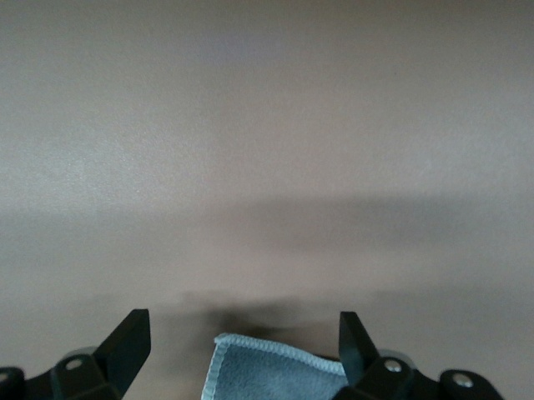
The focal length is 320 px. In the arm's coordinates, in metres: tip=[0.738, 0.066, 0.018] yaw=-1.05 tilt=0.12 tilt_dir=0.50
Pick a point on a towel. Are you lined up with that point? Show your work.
Towel: at (251, 368)
Spot straight below the gripper: (249, 307)
Error right in the image ≈ 0.000 m
Error up in the image ≈ -0.034 m
Image right, in the arm's axes = (cos(yaw), sin(yaw)) = (cos(-1.05), sin(-1.05)) = (0.498, -0.867)
Image up, in the arm's axes = (-sin(yaw), cos(yaw)) = (0.867, 0.498)
Move = error right * image right + error up * image up = 0.000 * (0.498, -0.867) + (-0.034) * (0.867, 0.498) = (-0.029, -0.017) m
Target = tip + move = (0.738, 0.066) + (-0.029, -0.017) = (0.709, 0.049) m
Distance to move = sqrt((-0.029)^2 + (-0.017)^2) = 0.034 m
Lined up (within 0.02 m)? 0.034 >= 0.02, so no
